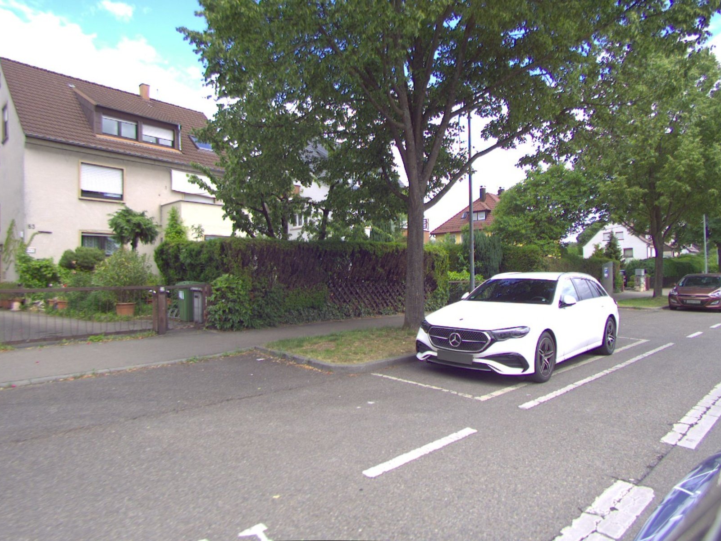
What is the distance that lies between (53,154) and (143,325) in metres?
12.2

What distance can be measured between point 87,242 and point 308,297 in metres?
13.0

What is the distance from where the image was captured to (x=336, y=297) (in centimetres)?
1283

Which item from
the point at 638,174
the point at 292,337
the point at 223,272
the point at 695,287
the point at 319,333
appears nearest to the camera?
the point at 292,337

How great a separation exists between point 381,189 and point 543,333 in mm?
6175

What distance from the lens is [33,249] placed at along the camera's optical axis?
1711cm

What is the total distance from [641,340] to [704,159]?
47.5ft

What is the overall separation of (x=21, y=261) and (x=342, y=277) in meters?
13.5

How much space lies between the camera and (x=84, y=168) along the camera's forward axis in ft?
61.2

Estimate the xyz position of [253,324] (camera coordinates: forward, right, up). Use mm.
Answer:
(10517, -2570, -1246)

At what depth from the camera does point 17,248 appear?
16.7 meters

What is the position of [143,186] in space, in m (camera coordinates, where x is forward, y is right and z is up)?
(20.54, -10.28, 3.83)

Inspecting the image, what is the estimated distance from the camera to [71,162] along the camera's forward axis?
18.2 m

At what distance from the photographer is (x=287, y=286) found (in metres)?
11.7

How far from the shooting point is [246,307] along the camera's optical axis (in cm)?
1024

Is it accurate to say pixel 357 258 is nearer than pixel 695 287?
Yes

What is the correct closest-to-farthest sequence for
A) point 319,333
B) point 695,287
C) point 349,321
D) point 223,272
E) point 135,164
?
1. point 319,333
2. point 223,272
3. point 349,321
4. point 695,287
5. point 135,164

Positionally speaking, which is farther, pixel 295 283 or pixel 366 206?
pixel 366 206

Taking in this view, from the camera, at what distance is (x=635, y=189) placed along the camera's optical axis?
2214 cm

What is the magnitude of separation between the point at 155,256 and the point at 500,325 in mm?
10382

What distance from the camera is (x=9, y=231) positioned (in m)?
18.8

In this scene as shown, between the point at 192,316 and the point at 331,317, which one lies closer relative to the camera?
the point at 192,316

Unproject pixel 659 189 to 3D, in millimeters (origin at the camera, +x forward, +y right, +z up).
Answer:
(24873, 15795, 4159)
